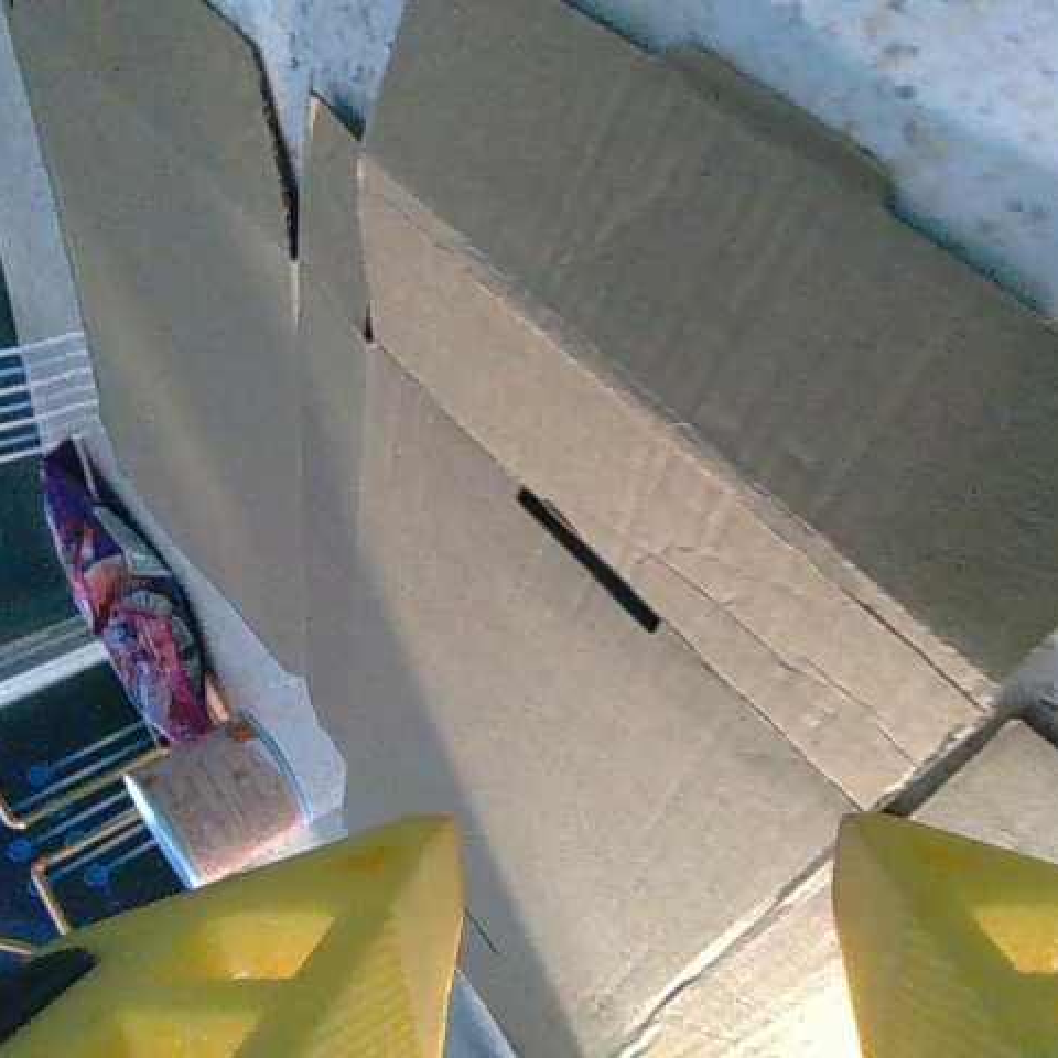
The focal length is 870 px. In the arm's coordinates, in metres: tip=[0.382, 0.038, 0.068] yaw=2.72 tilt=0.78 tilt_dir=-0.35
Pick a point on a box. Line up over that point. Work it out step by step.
Box: pixel (589, 730)
Where the gripper would land: (900, 647)
Error right in the picture ≈ -0.074 m
Error up in the picture ≈ -0.065 m
Picture right, in the arm's axes = (cos(yaw), sin(yaw)) = (cos(2.72), sin(2.72)) = (-0.912, 0.409)
Picture up, in the arm's axes = (-sin(yaw), cos(yaw)) = (-0.409, -0.912)
Move = error right · picture right + error up · picture up = -0.074 · (-0.912, 0.409) + (-0.065) · (-0.409, -0.912) = (0.094, 0.029) m
Target = tip + move = (0.382, 0.038) + (0.094, 0.029) = (0.476, 0.067) m
Length of the move = √(0.094² + 0.029²) = 0.098 m
Lined up to begin with (within 0.02 m)? 0.098 ≥ 0.02, so no
